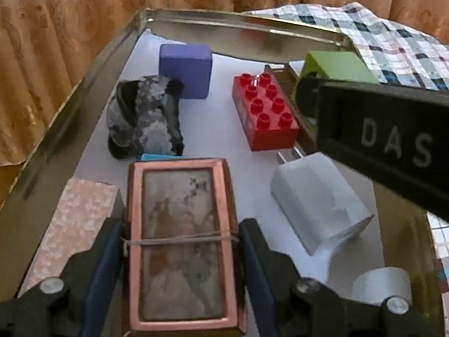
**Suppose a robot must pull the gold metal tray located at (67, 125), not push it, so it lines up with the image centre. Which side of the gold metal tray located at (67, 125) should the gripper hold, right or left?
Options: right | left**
right

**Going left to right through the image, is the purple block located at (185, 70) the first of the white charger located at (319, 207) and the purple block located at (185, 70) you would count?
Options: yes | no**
yes

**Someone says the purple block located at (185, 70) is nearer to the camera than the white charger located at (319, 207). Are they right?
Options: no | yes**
no

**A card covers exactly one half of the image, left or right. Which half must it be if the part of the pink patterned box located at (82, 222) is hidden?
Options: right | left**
left

